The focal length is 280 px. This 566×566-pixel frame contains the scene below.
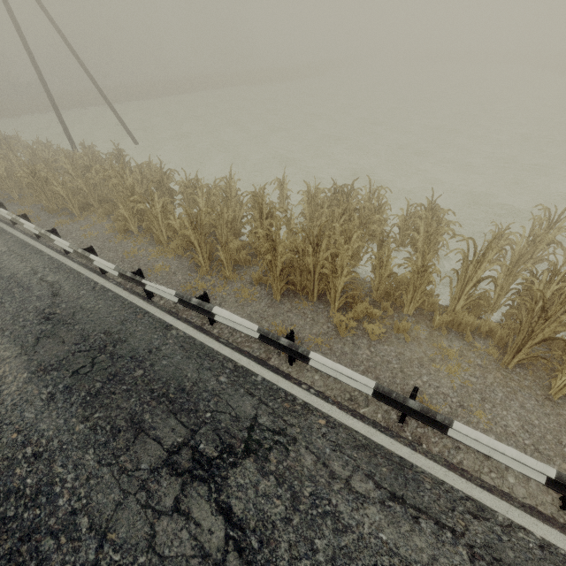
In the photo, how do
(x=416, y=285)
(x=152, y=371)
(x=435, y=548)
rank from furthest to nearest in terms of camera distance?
(x=416, y=285), (x=152, y=371), (x=435, y=548)

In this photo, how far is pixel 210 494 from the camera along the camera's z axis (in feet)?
12.0

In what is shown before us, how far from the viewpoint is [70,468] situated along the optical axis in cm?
397

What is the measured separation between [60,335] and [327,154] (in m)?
16.2

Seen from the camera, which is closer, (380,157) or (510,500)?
(510,500)

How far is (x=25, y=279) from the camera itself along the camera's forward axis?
296 inches

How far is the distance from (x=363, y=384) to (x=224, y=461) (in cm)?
223

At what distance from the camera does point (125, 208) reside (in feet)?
29.3

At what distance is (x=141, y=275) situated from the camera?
21.4 feet

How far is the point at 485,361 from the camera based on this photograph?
520 cm

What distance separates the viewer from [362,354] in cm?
545

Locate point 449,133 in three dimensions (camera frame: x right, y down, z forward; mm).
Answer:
(11358, -10153, 19281)

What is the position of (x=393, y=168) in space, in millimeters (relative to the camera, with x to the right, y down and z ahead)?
(5739, -5969, 14750)

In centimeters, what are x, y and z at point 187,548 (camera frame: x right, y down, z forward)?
(-110, 306, 326)

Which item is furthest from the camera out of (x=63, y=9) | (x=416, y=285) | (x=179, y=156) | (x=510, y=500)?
(x=63, y=9)

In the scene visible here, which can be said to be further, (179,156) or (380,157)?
(179,156)

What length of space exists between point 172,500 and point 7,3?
71.5 ft

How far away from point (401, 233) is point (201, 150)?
52.7ft

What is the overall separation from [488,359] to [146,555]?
5.96 m

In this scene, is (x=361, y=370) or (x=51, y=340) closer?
(x=361, y=370)

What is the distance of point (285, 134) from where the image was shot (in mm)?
21328
